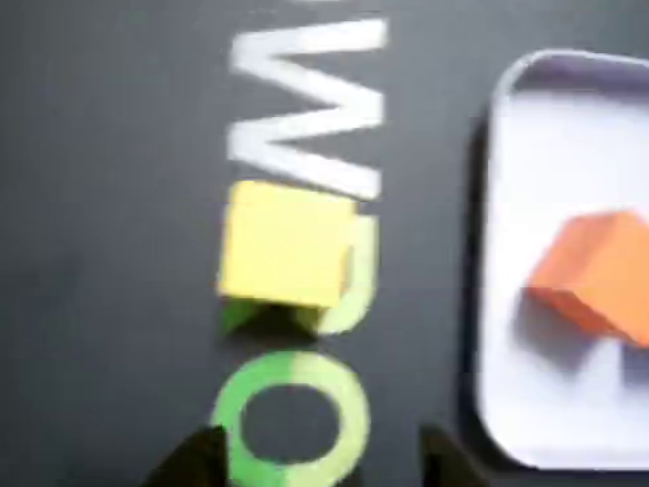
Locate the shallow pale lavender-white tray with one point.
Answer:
(506,246)

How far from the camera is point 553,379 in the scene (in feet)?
0.450

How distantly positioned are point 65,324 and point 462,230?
4.53 inches

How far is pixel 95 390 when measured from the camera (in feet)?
0.427

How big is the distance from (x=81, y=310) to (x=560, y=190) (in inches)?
5.59

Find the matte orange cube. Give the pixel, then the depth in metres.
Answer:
(612, 273), 0.114 metres

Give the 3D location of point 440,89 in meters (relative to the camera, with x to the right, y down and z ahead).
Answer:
(0.035, -0.046, 0.137)

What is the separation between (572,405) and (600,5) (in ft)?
0.414

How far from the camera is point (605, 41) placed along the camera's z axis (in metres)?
0.142

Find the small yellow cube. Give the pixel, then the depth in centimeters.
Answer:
[282, 246], 10.9 centimeters

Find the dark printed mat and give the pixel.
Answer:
(67,190)

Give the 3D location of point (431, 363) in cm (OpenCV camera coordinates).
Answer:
(3.2, 3.6, 13.7)

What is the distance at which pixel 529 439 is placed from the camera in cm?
13.5

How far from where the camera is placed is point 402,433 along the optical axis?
13.6 centimetres

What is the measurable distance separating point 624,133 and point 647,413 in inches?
3.50

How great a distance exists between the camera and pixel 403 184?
0.137 metres

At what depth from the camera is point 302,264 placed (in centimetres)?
10.9

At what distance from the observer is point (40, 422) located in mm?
128
